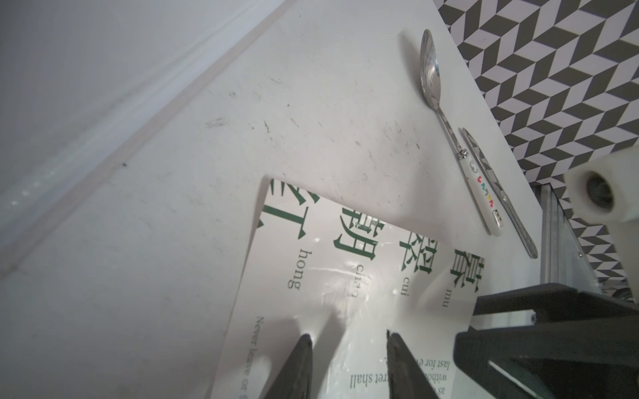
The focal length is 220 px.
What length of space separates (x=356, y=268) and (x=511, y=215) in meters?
0.28

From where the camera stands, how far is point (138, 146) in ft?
0.26

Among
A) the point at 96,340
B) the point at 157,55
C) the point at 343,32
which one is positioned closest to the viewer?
the point at 96,340

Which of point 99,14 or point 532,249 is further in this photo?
point 532,249

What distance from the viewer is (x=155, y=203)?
0.08 metres

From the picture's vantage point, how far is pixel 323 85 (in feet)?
0.45

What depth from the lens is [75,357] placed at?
6.4 centimetres

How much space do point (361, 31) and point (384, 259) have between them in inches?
6.39

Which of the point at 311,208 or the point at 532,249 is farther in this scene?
the point at 532,249

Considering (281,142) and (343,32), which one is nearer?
(281,142)

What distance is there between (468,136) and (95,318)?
0.33m

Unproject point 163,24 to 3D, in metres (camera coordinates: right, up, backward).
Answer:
(-0.066, 0.069, -0.092)

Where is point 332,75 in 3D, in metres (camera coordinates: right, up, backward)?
(0.005, 0.077, -0.144)

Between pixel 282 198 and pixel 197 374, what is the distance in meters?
0.07

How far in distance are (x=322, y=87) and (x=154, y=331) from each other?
136mm

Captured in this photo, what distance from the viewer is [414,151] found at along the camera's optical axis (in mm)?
185

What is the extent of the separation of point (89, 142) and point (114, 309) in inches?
1.99

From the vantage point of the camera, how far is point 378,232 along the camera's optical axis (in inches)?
5.22

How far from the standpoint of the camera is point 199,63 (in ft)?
0.32

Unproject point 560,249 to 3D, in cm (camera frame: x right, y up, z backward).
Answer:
(37.8, -7.0, -35.7)

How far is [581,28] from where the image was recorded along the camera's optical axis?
1.036 feet

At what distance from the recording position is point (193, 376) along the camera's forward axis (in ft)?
0.26

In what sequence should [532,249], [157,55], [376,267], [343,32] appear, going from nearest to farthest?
[157,55] < [376,267] < [343,32] < [532,249]
